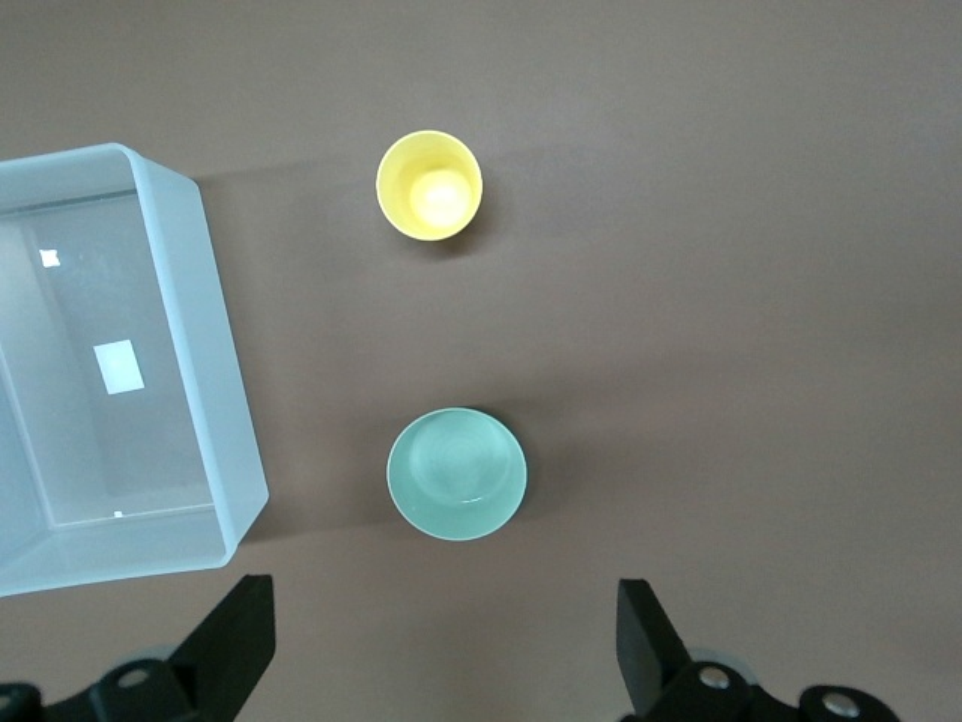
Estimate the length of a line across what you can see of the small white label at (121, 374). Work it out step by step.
Real size ≈ 4.6 cm
Endpoints: (111, 343), (127, 391)
Apparent size = √((127 − 111)² + (391 − 343)²) = 51 px
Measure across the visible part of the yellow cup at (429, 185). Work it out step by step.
Real size ≈ 8.4 cm
Endpoints: (429, 131), (429, 239)
Apparent size = 239 − 131 = 108 px
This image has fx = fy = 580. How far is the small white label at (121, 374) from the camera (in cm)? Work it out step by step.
Depth = focal length × real size / apparent size = 580 × 4.6 / 51 = 52.3 cm
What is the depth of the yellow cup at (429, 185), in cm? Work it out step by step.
Depth = focal length × real size / apparent size = 580 × 8.4 / 108 = 45.1 cm
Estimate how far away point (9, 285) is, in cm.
51.8
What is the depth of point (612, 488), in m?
0.542
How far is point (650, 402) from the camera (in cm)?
52.6
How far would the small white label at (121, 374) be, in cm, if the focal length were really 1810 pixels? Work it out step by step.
Depth = focal length × real size / apparent size = 1810 × 4.6 / 51 = 163.3 cm
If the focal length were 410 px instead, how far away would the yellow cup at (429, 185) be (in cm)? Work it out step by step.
Depth = focal length × real size / apparent size = 410 × 8.4 / 108 = 31.9 cm
